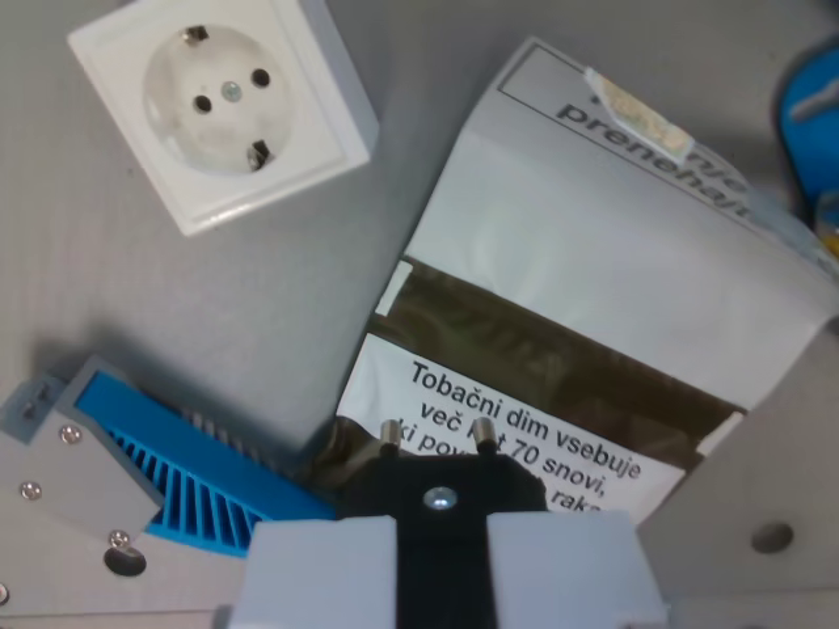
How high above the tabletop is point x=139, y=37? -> It's 0.050 m up.
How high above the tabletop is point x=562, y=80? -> Its height is 0.050 m.
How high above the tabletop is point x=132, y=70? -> It's 0.051 m up.
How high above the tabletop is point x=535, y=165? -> Its height is 0.016 m.
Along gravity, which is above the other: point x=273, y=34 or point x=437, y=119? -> Point x=273, y=34 is higher.
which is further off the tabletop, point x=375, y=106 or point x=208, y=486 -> It's point x=208, y=486.
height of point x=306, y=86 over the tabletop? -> It's 0.050 m up.
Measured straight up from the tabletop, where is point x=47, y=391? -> Its height is 0.016 m.
